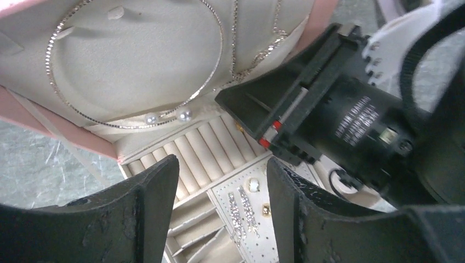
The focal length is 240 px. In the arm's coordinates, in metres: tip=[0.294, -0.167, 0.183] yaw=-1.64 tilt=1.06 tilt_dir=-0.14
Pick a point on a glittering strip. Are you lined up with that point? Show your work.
Glittering strip: pixel (252, 227)
Spot straight below the gripper: (214, 165)
Offset right in the picture ≈ 0.039 m
Offset up in the picture ≈ -0.061 m
Picture right, in the arm's axes = (cos(yaw), sin(yaw)) = (cos(-1.64), sin(-1.64)) = (-0.069, -0.998)
Picture up, in the arm's axes = (-sin(yaw), cos(yaw)) = (0.998, -0.069)
Move = offset right × picture right + offset up × picture up = 0.039 × (-0.069, -0.998) + (-0.061) × (0.998, -0.069) = (-0.064, -0.035) m
New position = tip + move = (0.294, -0.167) + (-0.064, -0.035) = (0.230, -0.202) m
Distance to move = √((-0.064)² + (-0.035)²) = 0.073 m
Lined up (within 0.02 m)? 0.073 ≥ 0.02, so no
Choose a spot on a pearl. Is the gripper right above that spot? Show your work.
Pearl: pixel (151, 116)
Spot straight below the gripper: (214, 165)
Offset right in the picture ≈ -0.060 m
Offset up in the picture ≈ 0.043 m
Picture right, in the arm's axes = (cos(yaw), sin(yaw)) = (cos(-1.64), sin(-1.64)) = (-0.069, -0.998)
Picture up, in the arm's axes = (-sin(yaw), cos(yaw)) = (0.998, -0.069)
Move = offset right × picture right + offset up × picture up = -0.060 × (-0.069, -0.998) + 0.043 × (0.998, -0.069) = (0.047, 0.057) m
New position = tip + move = (0.294, -0.167) + (0.047, 0.057) = (0.341, -0.110) m
Distance to move = √(0.047² + 0.057²) = 0.074 m
Lined up (within 0.02 m)? 0.074 ≥ 0.02, so no
